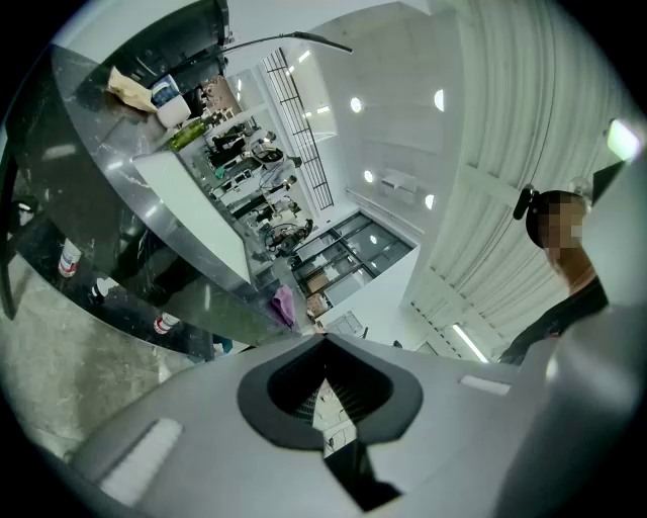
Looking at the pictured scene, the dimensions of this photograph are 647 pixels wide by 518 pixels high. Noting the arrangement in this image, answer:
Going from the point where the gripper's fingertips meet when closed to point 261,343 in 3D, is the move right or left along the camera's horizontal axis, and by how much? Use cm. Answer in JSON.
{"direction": "left", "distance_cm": 21.9}

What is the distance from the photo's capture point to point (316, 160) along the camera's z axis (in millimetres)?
5550

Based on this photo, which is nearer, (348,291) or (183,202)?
(183,202)

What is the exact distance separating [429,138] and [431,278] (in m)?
3.616

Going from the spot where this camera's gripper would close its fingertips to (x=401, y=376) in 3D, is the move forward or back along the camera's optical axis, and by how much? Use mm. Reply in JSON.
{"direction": "back", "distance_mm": 57}

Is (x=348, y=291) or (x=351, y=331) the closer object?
(x=351, y=331)

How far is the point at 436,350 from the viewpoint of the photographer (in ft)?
10.153

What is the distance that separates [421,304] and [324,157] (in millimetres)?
6226

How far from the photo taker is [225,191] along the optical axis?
1.677ft

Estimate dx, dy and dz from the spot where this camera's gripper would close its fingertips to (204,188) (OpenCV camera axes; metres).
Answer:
(-0.445, -0.320, 0.347)

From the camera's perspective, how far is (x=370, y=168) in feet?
17.516

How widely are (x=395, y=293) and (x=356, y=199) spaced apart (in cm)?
458.2

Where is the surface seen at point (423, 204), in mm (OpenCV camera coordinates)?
(3317, -1827, 4351)

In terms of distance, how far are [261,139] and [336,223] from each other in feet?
14.384

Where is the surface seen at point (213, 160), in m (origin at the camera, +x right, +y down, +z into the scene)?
(-2.470, -2.281, 2.688)

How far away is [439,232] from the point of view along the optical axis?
1.684 m

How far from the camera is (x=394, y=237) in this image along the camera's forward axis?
5628mm

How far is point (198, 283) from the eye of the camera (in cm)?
22.8

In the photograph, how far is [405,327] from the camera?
11.916ft

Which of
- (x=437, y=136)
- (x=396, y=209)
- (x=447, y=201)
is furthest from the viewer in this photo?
(x=396, y=209)

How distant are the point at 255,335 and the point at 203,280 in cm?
27.3

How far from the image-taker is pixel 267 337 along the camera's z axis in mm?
465

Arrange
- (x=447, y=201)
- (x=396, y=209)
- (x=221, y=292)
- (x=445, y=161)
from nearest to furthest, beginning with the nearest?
(x=221, y=292) → (x=445, y=161) → (x=447, y=201) → (x=396, y=209)

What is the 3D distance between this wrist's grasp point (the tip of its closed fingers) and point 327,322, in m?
4.513

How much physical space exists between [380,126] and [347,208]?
357.7cm

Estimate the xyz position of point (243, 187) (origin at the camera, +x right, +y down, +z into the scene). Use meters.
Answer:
(-1.113, -1.023, 1.898)

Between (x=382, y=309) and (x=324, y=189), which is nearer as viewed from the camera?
(x=382, y=309)
